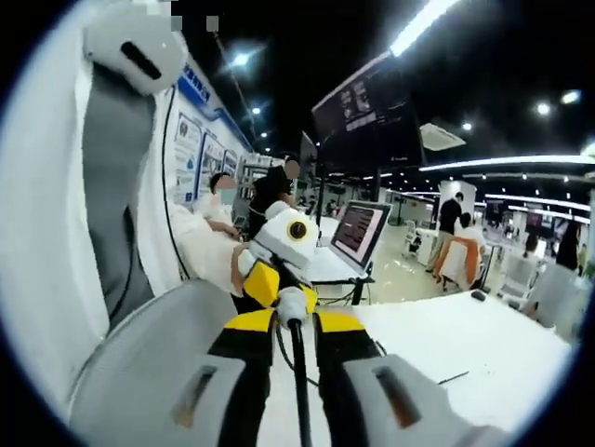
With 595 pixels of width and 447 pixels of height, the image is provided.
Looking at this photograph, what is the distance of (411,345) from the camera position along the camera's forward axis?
1.370 ft

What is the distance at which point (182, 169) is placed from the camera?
77.04 inches

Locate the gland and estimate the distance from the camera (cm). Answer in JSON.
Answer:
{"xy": [290, 304], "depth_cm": 12.1}

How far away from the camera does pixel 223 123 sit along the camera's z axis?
9.331 feet

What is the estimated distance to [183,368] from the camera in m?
0.188

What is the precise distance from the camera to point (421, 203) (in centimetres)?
474.5

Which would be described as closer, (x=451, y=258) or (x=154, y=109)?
(x=154, y=109)

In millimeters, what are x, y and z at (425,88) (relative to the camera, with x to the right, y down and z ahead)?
(1650, -1749, 1649)

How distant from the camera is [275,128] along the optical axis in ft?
13.522

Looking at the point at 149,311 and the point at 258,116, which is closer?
the point at 149,311

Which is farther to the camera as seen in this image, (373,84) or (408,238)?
(408,238)

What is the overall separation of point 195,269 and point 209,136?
2.799 meters

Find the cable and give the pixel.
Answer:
(300, 381)

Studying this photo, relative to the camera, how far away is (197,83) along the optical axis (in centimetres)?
174.8

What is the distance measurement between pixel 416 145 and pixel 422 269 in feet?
11.978

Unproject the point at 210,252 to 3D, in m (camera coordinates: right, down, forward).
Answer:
(-0.141, 0.047, 0.295)

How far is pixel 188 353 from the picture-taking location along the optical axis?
0.213 m

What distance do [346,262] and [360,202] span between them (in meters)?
0.253

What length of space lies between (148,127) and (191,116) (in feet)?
7.773
